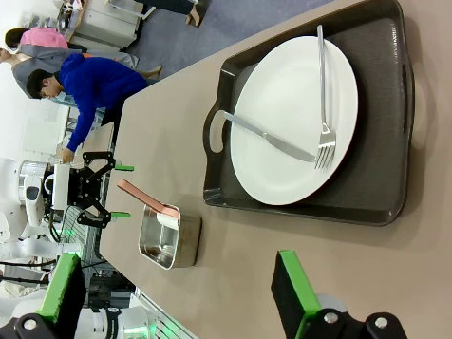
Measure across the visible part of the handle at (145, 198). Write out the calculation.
Real size ~ 14.0 cm
Endpoints: (118, 182), (178, 218)
Size in the image = sqrt((178 - 118)**2 + (218 - 182)**2) = 70 px
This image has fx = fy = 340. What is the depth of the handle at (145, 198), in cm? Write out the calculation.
Distance from the camera = focal length * real size / size in the image = 340 * 14.0 / 70 = 68.0 cm
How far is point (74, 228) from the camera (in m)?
2.533
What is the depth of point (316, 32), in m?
0.473
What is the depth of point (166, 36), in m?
3.467
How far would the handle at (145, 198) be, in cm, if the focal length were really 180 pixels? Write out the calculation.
Distance from the camera = focal length * real size / size in the image = 180 * 14.0 / 70 = 36.0 cm
